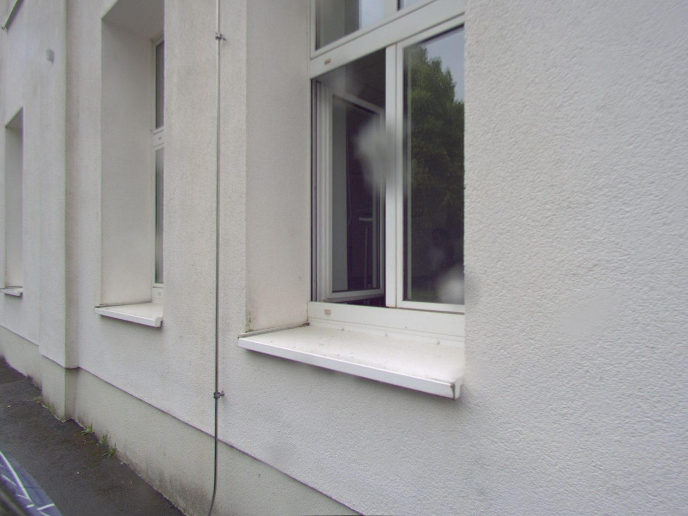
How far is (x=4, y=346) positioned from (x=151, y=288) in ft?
13.1

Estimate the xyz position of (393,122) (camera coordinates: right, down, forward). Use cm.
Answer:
(21, -56, 182)

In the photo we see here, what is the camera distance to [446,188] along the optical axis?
5.91 feet

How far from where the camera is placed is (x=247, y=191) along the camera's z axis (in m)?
2.15

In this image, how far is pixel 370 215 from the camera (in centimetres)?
274

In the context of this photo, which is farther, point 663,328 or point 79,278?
point 663,328

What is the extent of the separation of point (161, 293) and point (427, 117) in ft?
8.93

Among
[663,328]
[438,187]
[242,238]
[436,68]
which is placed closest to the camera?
[436,68]

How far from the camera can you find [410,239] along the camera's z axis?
1.89 meters

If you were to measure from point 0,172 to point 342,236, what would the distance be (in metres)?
6.59

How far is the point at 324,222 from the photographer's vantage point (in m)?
2.30

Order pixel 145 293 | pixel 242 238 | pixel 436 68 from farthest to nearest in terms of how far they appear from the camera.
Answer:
pixel 145 293
pixel 242 238
pixel 436 68

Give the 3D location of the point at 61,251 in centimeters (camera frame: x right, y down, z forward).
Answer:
(-248, -6, 380)

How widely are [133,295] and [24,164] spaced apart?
3048mm

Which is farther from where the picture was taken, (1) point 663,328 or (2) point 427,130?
(1) point 663,328

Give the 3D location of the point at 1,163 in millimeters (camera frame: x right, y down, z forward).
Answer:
(-5007, -1349, 6352)

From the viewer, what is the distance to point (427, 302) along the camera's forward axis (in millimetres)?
3821

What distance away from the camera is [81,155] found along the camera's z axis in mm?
3763

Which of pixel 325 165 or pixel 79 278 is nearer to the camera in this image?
pixel 325 165

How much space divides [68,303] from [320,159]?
2.80 m

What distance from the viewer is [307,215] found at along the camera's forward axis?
2.24 m

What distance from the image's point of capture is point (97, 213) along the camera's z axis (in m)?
3.47

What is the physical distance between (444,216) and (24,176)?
557cm
